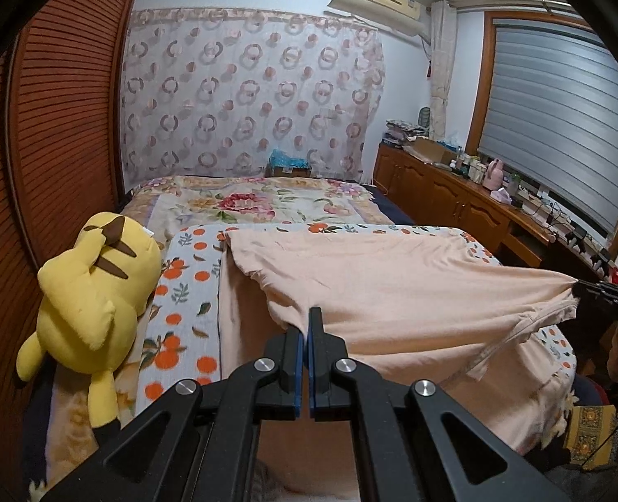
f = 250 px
(1) How far away from the viewer does the yellow plush toy near (90, 302) sit?
Solution: Its depth is about 0.3 m.
(2) Give me the range from the camera to the orange-print sheet near (181, 307).
Solution: Somewhere near 0.3 m.
(3) From where this photo was taken, how far away is the floral blanket near (263, 200)?
Solution: About 1.2 m.
(4) How far is the wooden sideboard near (456, 200) from where the picture was taken?
Solution: Depth: 1.5 m.
(5) Tell me: the spot at pixel (441, 432) or the spot at pixel (206, 65), which is nearer the camera?
Solution: The closer one is the spot at pixel (441, 432).
(6) I'd like to know how much farther the spot at pixel (323, 51) is than the spot at pixel (201, 350) from where the camera is.
Solution: Estimated 1.4 m.
